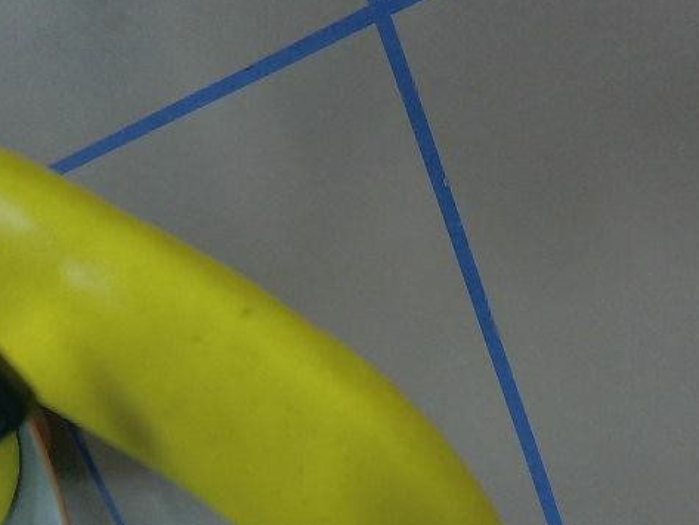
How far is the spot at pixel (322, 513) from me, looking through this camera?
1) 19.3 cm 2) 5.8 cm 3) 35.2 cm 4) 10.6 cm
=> 4
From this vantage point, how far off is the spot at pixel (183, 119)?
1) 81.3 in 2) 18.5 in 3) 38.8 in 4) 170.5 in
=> 2
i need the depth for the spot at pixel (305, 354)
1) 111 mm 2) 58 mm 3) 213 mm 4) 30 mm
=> 1
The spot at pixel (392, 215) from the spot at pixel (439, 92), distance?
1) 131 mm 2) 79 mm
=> 2
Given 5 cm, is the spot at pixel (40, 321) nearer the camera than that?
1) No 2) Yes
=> 1
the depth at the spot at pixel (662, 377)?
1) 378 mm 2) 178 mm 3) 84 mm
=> 1
